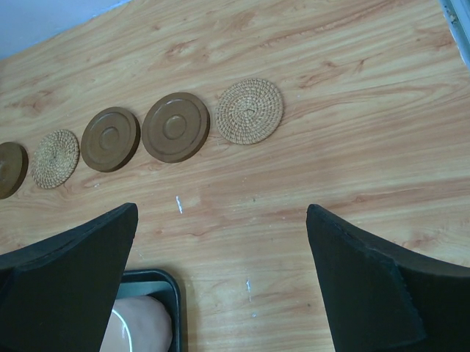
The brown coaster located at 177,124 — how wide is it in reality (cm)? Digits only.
10.7
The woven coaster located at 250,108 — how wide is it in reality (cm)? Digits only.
9.4
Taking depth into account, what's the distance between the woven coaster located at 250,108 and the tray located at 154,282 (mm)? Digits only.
269
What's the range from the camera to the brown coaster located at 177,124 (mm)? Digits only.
423
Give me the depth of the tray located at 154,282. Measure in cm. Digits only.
37.9
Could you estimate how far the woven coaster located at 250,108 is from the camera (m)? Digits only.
0.392
